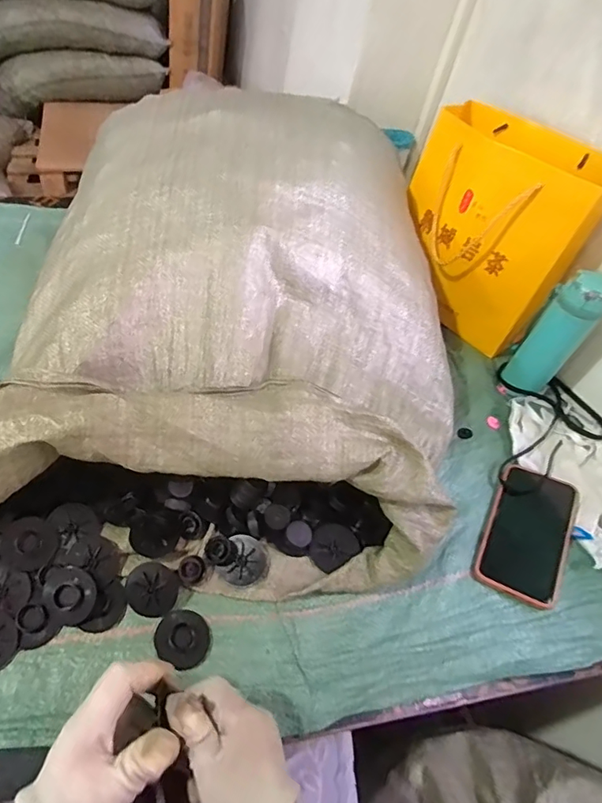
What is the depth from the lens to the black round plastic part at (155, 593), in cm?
47.7
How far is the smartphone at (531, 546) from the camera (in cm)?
55.3
